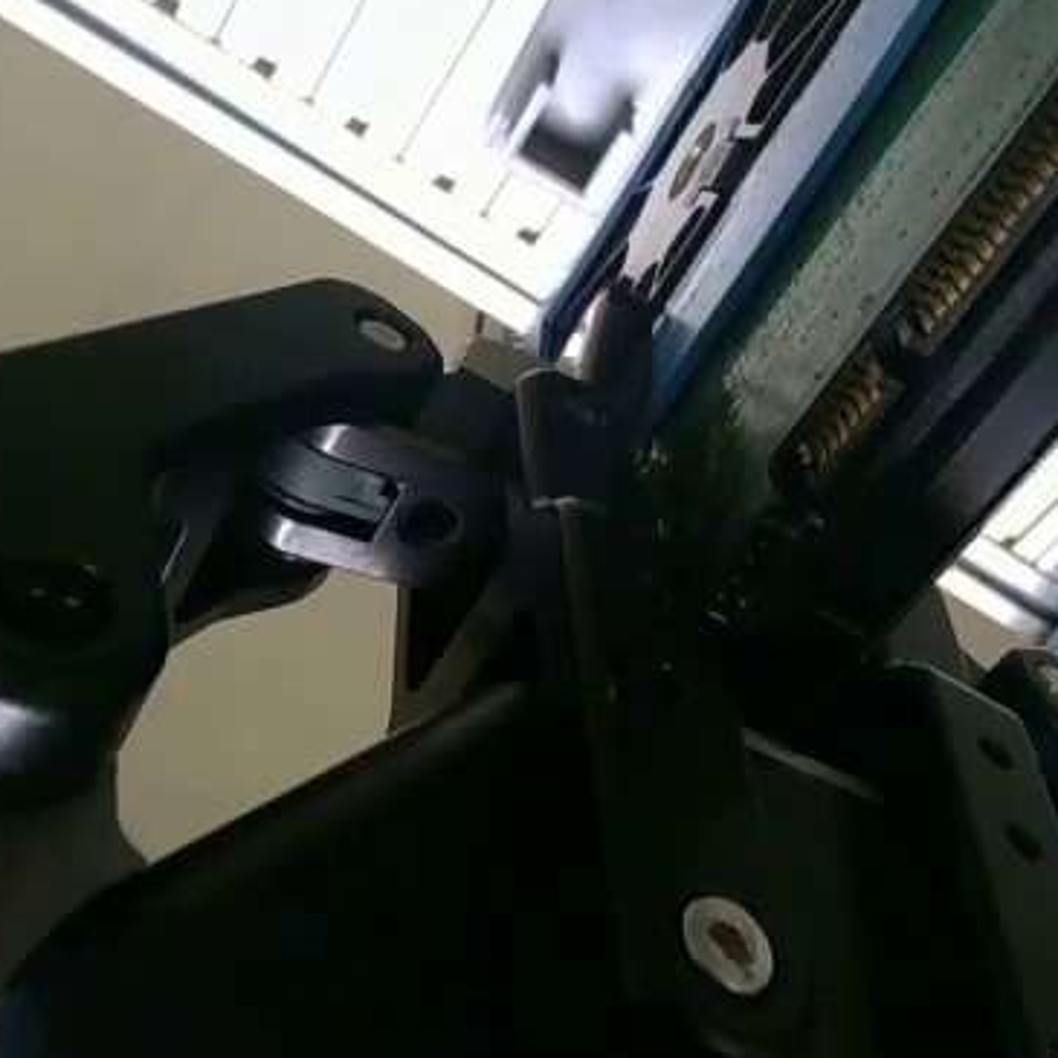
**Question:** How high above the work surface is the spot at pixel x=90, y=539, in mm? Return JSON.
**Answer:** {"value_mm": 394}

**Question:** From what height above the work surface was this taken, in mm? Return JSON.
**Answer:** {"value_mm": 454}

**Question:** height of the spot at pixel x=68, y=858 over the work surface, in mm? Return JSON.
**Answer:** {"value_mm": 411}

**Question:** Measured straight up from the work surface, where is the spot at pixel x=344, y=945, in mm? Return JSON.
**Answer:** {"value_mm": 414}

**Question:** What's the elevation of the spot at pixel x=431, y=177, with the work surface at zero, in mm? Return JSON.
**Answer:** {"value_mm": 0}

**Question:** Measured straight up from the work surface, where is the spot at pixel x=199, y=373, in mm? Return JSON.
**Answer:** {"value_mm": 371}

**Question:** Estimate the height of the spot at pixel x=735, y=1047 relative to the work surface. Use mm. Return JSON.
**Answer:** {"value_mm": 418}

